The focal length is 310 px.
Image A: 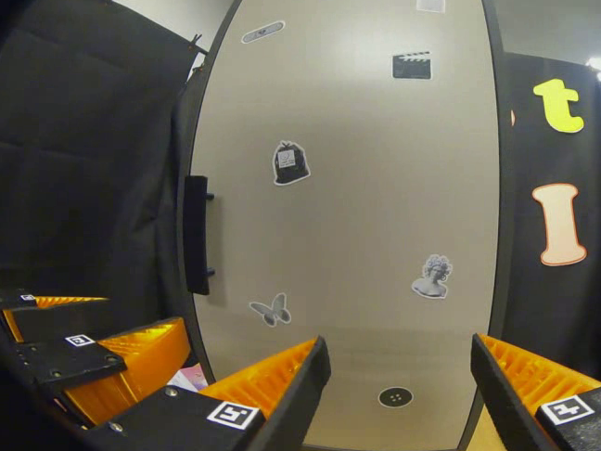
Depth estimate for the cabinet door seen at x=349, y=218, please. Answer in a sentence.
It's 29.7 centimeters away.
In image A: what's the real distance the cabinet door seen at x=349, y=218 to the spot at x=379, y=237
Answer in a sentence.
My estimate is 3.8 centimeters.
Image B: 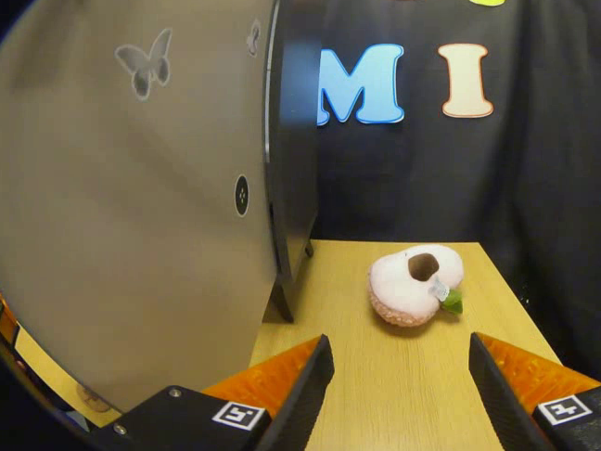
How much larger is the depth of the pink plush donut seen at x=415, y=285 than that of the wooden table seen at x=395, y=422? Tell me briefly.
Looks like 14.3 centimeters.
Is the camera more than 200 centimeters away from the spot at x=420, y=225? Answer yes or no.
No
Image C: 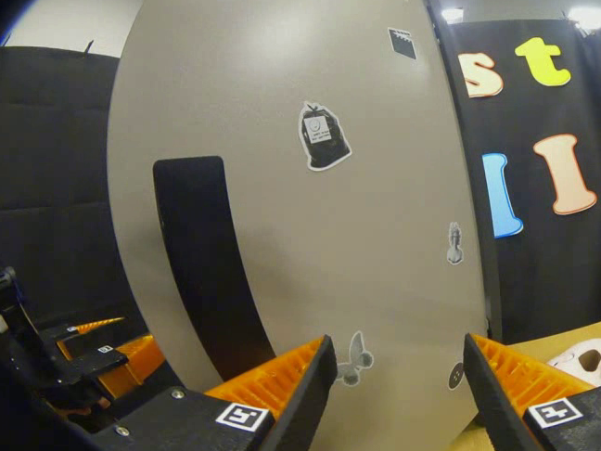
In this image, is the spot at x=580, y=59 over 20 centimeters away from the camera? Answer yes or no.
Yes
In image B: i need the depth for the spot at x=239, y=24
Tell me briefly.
Roughly 21.4 centimeters from the viewpoint.
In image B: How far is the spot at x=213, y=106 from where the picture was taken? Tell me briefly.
Close to 21.9 centimeters.
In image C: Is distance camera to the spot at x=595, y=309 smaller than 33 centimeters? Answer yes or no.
No
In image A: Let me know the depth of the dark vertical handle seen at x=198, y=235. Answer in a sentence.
I'd say 31.8 centimeters.
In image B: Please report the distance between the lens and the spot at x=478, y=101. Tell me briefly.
Around 66.9 centimeters.
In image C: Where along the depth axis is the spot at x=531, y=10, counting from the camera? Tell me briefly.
Roughly 66.4 centimeters from the viewpoint.
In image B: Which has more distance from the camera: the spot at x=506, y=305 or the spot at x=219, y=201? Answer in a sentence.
The spot at x=506, y=305 is deeper.
